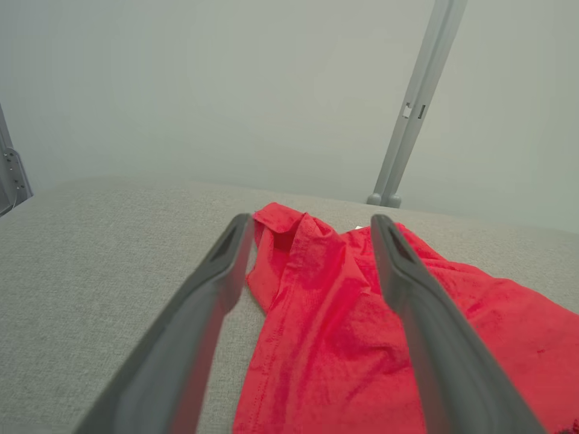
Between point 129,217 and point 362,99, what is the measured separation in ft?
1.721

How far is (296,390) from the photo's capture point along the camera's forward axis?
8.51 inches

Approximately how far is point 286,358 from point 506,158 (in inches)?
31.10

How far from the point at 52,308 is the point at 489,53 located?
0.818 m

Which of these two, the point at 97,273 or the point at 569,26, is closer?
the point at 97,273

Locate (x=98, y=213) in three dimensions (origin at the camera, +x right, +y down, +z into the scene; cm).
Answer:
(-23.9, -0.4, 37.6)

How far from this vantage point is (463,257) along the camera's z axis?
0.397 metres

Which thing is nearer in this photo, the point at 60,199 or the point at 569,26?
the point at 60,199

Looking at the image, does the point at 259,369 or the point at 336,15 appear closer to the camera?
the point at 259,369

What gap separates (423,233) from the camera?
421mm

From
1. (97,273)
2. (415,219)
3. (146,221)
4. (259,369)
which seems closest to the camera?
(259,369)

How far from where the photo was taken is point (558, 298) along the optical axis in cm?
35.6

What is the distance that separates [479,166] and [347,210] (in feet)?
1.643

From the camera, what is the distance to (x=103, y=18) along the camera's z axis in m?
0.543

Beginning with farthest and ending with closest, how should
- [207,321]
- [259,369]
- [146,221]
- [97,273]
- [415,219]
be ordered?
1. [415,219]
2. [146,221]
3. [97,273]
4. [259,369]
5. [207,321]

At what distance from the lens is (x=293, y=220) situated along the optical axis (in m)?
0.335

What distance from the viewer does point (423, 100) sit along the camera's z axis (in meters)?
0.630

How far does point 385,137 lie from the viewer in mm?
698

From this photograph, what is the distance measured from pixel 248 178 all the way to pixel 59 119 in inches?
17.38

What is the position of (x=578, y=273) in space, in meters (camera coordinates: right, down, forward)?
(0.432, 0.086, 0.410)

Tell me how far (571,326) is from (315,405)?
0.880 feet

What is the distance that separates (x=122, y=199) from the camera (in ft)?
1.350

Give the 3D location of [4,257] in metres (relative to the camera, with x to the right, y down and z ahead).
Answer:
(-0.288, 0.041, 0.300)
